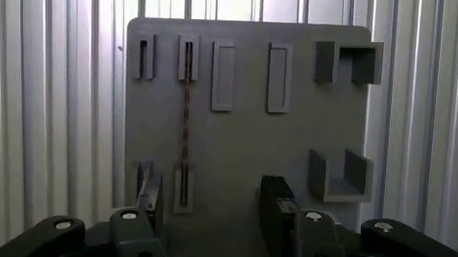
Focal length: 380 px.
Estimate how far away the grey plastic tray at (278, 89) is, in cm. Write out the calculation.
Physical size: about 20.6 cm
Edge pixels: (125, 139), (362, 148)
Size in the image = sqrt((362 - 125)^2 + (148 - 139)^2) = 237 px
Depth = focal length * physical size / size in the image = 380 * 20.6 / 237 = 33.0 cm
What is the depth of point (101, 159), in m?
0.34
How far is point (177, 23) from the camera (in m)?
0.32
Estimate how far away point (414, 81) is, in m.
0.33
